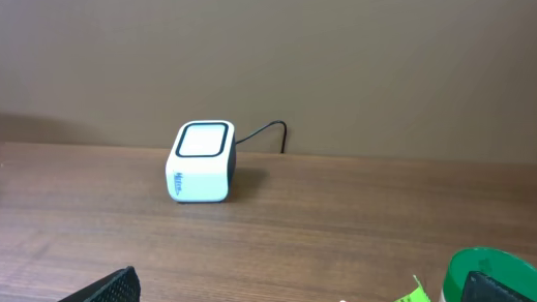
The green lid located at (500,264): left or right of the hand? right
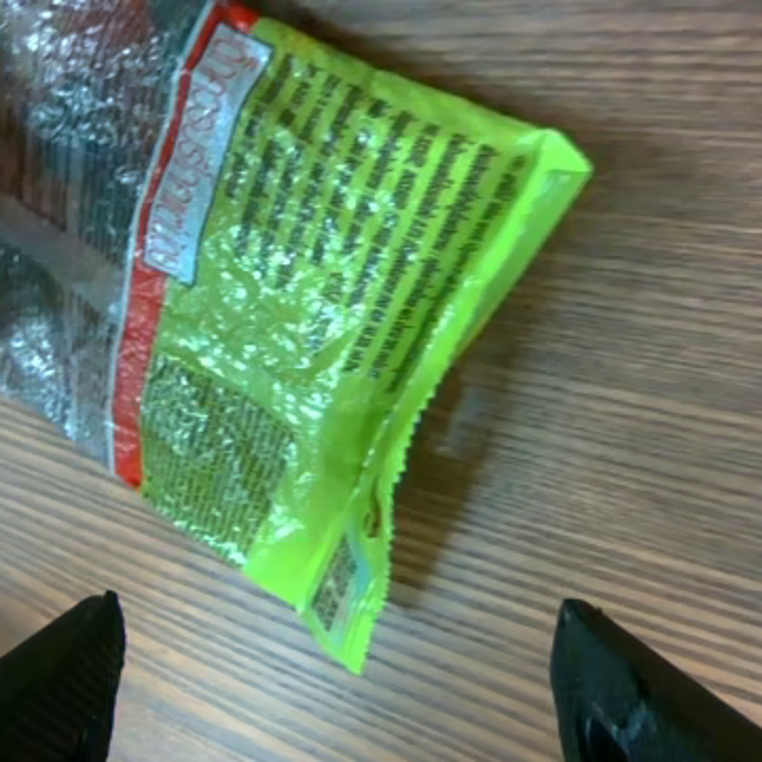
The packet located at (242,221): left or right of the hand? left
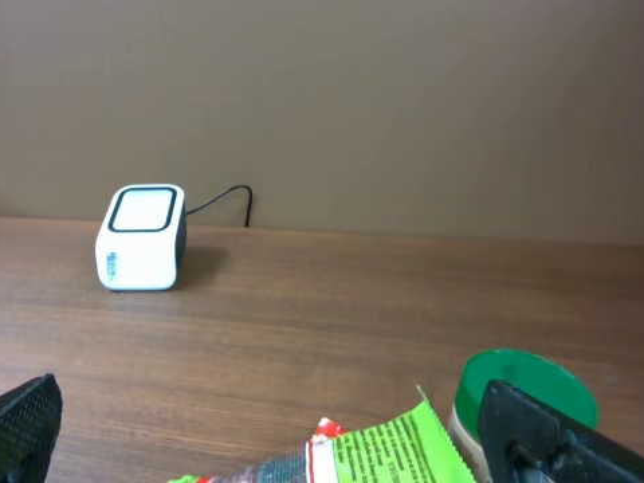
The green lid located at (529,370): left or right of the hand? right
